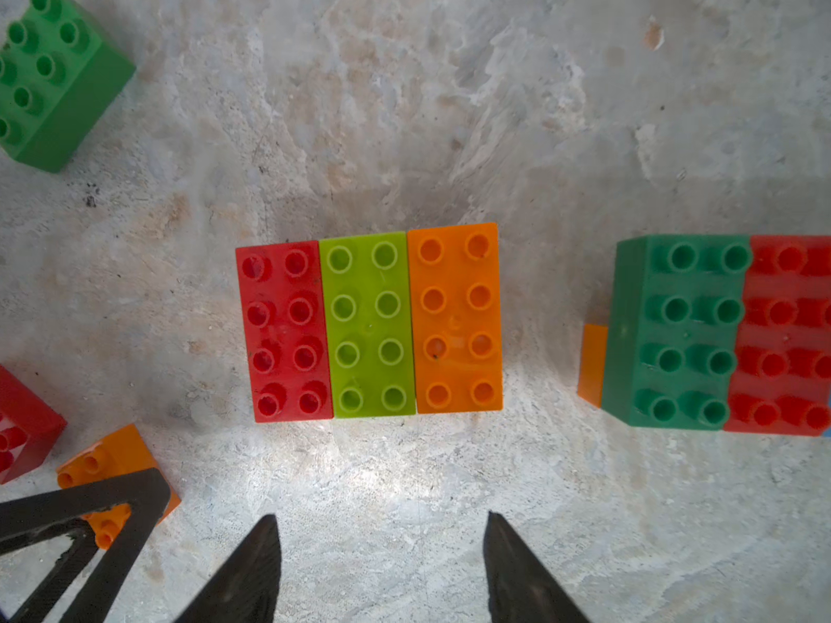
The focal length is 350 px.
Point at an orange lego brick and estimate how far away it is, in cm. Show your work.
Position in the image: (452, 254)
Edge pixels: (413, 320), (500, 316)
Size in pixels = sqrt((500 - 413)^2 + (320 - 316)^2) = 87 px
Physical size: about 3.1 cm
Distance = focal length * physical size / size in pixels = 350 * 3.1 / 87 = 12.5 cm
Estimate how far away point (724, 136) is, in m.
0.150
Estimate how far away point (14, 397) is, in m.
0.183
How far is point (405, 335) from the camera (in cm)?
12.8
